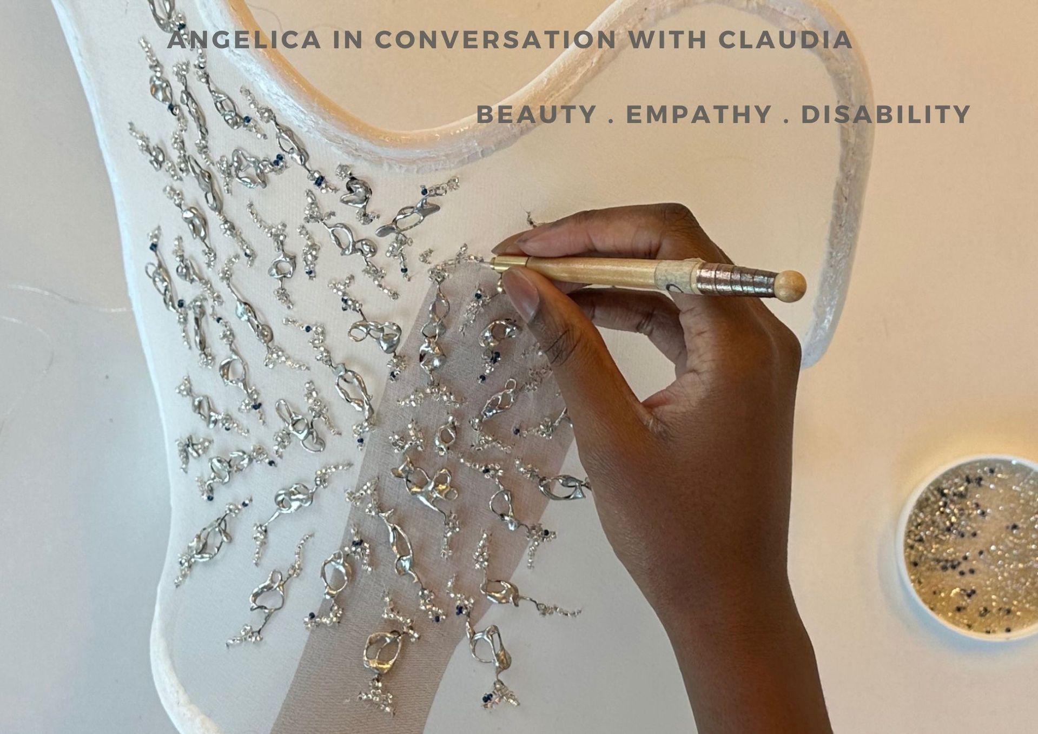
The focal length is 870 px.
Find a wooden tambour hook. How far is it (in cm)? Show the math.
Pixel: (665, 274)
Edge pixels: (490, 262), (805, 286)
Apparent size = sqrt((805 - 490)**2 + (286 - 262)**2) = 316 px
True size ~ 11.1 cm
Depth = focal length * true size / apparent size = 870 * 11.1 / 316 = 30.6 cm
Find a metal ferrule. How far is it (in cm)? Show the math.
Pixel: (734, 280)
Edge pixels: (695, 277), (774, 283)
Apparent size = sqrt((774 - 695)**2 + (283 - 277)**2) = 79 px
True size ~ 2.7 cm
Depth = focal length * true size / apparent size = 870 * 2.7 / 79 = 29.7 cm
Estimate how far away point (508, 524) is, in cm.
37.7
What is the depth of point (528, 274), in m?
0.333
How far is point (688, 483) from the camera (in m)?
0.335
